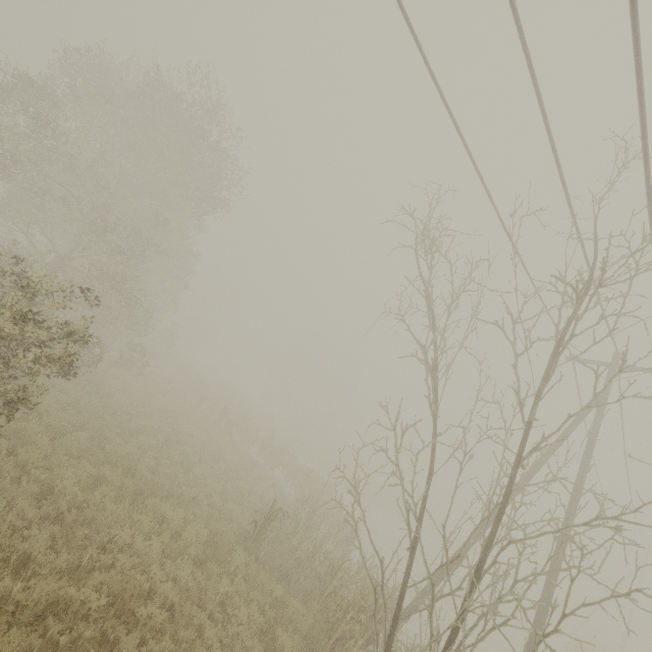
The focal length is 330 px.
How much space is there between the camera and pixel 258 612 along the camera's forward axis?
7.67 metres

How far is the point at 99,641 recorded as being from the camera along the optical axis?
5.37 metres

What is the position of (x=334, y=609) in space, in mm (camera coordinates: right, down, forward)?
(213, 6983, 8023)

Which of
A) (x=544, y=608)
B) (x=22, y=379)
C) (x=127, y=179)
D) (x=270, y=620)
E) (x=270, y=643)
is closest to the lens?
(x=270, y=643)

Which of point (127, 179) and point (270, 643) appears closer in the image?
point (270, 643)

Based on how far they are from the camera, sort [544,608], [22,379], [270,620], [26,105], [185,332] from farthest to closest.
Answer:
[185,332]
[26,105]
[22,379]
[544,608]
[270,620]

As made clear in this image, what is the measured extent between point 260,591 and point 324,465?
3130 centimetres

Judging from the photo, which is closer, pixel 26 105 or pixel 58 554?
pixel 58 554

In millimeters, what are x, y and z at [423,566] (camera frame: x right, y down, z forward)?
(7564, 18731, 25344)

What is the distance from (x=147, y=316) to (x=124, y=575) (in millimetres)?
17776

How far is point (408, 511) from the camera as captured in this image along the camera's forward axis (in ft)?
21.4

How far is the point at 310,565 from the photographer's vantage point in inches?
395

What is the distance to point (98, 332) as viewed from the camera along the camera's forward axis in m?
24.0

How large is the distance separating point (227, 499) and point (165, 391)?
14.4 meters

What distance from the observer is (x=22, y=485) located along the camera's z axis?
7.11 metres

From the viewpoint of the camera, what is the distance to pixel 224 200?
68.6 feet

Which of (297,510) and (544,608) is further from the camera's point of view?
(297,510)

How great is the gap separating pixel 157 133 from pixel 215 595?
21.3m

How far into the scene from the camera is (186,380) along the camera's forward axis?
2944 centimetres

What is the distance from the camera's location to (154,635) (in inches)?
239

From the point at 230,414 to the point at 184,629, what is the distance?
68.9 feet
